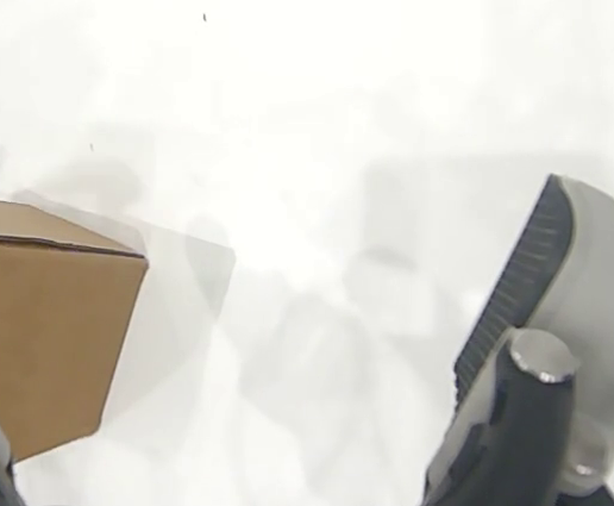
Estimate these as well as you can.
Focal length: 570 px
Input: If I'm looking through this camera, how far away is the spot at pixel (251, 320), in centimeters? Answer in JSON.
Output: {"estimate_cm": 21.3}
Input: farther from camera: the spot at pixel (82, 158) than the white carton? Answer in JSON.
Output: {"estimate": null}
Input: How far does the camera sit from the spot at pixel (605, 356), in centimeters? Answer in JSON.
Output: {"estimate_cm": 8.4}
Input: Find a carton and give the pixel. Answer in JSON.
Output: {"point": [1, 320]}
